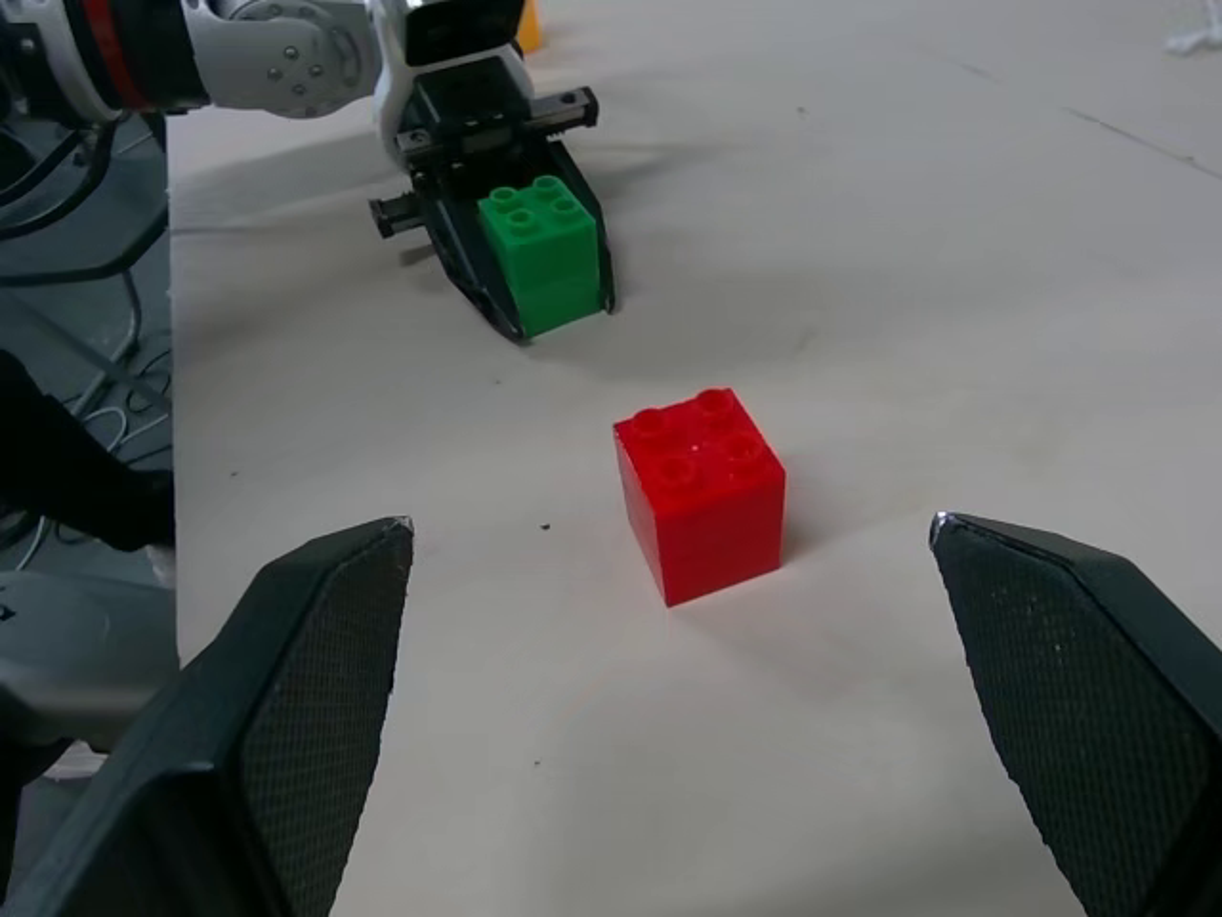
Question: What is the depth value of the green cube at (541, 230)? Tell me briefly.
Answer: Approximately 0.240 metres.

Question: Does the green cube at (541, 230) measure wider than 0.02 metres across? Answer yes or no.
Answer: Yes

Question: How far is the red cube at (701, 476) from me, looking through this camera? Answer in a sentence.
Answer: The camera is 0.161 metres from the red cube at (701, 476).

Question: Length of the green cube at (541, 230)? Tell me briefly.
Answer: Roughly 0.047 metres at its longest.

